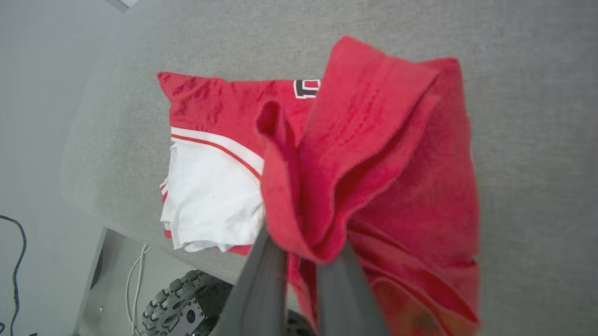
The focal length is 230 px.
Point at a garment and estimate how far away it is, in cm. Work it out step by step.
Location: (215, 186)
Edge pixels: (229, 248), (238, 81)
Size in pixels = sqrt((238 - 229)^2 + (248 - 81)^2) = 167 px
Physical size ≈ 15.9 cm
Distance from the camera = focal length * physical size / size in pixels = 230 * 15.9 / 167 = 21.9 cm
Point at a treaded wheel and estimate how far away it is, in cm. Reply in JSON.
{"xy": [175, 303], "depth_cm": 48.7}
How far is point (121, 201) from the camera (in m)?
0.32
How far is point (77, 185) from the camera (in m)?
0.39
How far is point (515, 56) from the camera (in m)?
0.14
